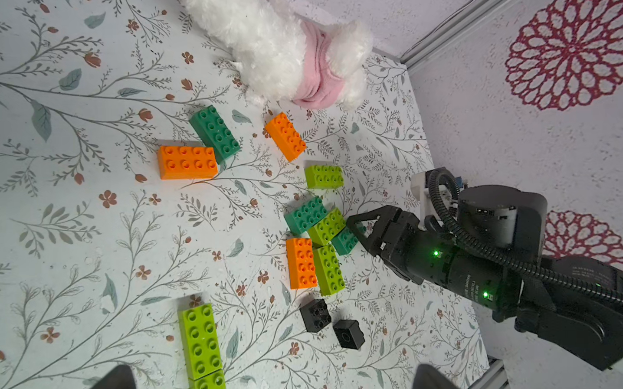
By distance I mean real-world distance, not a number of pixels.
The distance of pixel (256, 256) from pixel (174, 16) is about 32.7 cm.
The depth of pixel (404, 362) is 49.8 cm.
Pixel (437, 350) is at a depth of 56.2 cm.
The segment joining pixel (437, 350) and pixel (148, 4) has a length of 70.5 cm.
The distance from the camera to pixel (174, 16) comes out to 39.6 cm.
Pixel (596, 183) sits 61.8 cm from the camera.
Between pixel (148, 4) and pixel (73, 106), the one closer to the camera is pixel (73, 106).
